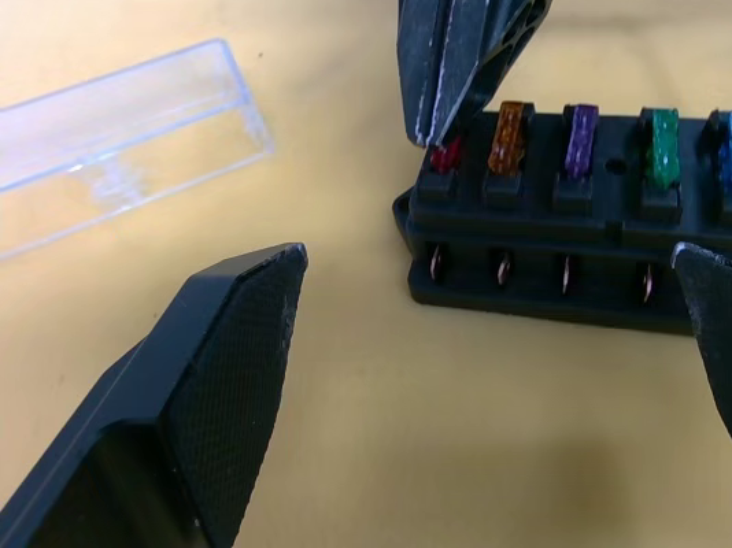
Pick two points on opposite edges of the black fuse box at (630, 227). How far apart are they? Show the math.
True size ≈ 5.2 cm
Edges: (628, 326), (634, 117)
Apparent size = √((634 - 628)² + (326 - 117)²) = 209 px
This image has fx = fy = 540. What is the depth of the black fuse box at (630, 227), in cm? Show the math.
Depth = focal length × true size / apparent size = 540 × 5.2 / 209 = 13.4 cm
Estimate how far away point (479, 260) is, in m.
0.133
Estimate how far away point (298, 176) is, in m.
0.164
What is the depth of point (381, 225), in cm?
15.1
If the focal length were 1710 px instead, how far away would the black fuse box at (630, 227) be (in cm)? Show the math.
Depth = focal length × true size / apparent size = 1710 × 5.2 / 209 = 42.5 cm
